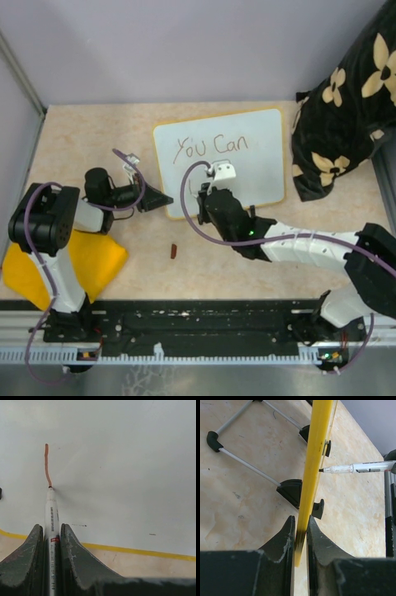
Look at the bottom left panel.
> From where the camera stands, is the white marker located at 52,528 or the board located at 154,447 closer?
The white marker.
> The surface at 72,400 and the short brown vertical stroke located at 46,464: which one is nearer to the camera?
The surface at 72,400.
> What's the z-distance of the surface at 107,519 from the camera? No need to be exact.
23 cm.
> How much more remote from the camera is the surface at 39,487 than the surface at 55,521? No need to be exact.
7 cm.
> Distance to the surface at 163,549 exceeds distance to the surface at 147,467 by how much? No need to be exact.
5 cm.
> Quick one: depth of the surface at 83,493? No need to be exact.
21 cm.
> How far do you reckon the short brown vertical stroke located at 46,464 is from the white marker located at 52,528? No need to be exact.
9 cm.
